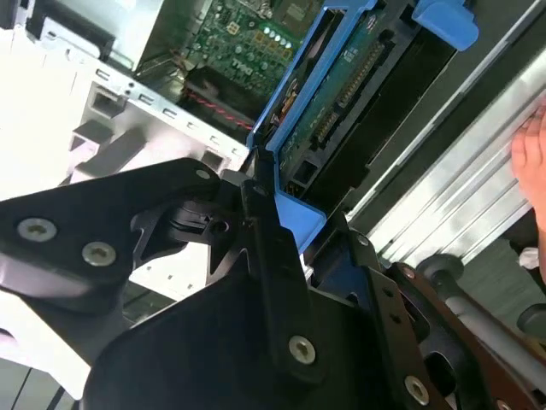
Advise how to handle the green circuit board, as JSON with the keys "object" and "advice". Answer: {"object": "green circuit board", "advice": "Avoid touching its components, hold it only by the edges, and guard against static discharge."}
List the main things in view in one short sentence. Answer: A black gripper, an opened metal chassis with a green circuit board and blue plastic parts, silvery ribbed metal rails, and part of a person's hand are in view.
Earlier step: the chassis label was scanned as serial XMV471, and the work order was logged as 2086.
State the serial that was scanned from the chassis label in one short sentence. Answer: The scanned serial was XMV471.
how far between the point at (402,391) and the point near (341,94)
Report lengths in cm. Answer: Close to 9.2 centimetres.
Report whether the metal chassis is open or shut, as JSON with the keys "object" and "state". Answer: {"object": "metal chassis", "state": "open"}
